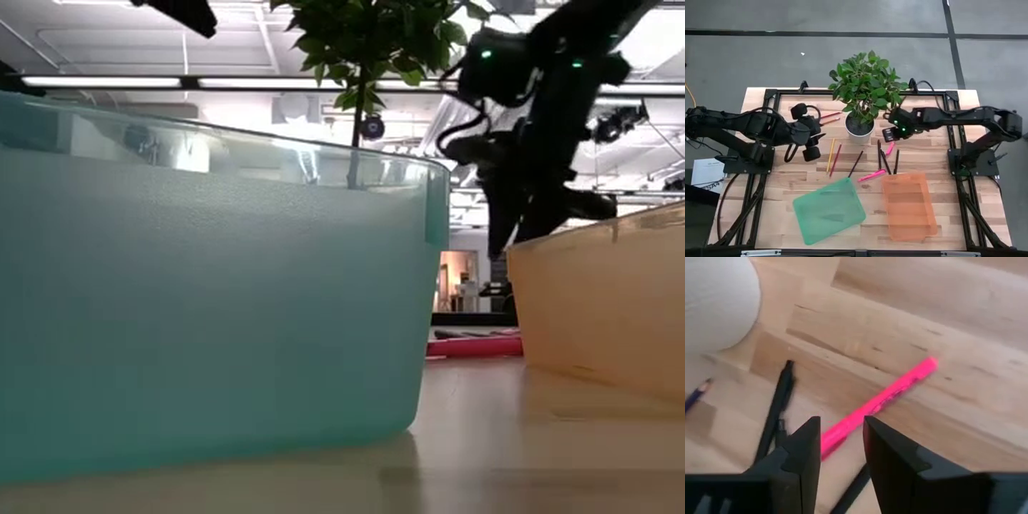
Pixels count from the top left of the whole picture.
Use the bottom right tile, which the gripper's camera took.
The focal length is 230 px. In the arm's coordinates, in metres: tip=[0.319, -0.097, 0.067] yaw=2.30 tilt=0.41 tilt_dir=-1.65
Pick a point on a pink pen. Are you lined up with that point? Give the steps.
Pink pen: pixel (879, 404)
Where the gripper would land: (864, 403)
Offset right in the image ≈ 0.011 m
Offset up in the image ≈ 0.000 m
Image right, in the arm's axes = (cos(yaw), sin(yaw)) = (cos(2.30), sin(2.30)) = (-0.666, 0.746)
Image up, in the arm's axes = (-sin(yaw), cos(yaw)) = (-0.746, -0.666)
Move = offset right × image right + offset up × image up = 0.011 × (-0.666, 0.746) + 0.000 × (-0.746, -0.666) = (-0.007, 0.008) m
Goal = tip + move = (0.319, -0.097) + (-0.007, 0.008) = (0.312, -0.089) m
Length of the move = √((-0.007)² + 0.008²) = 0.011 m
Lined up (within 0.02 m)? 0.011 < 0.02, so yes
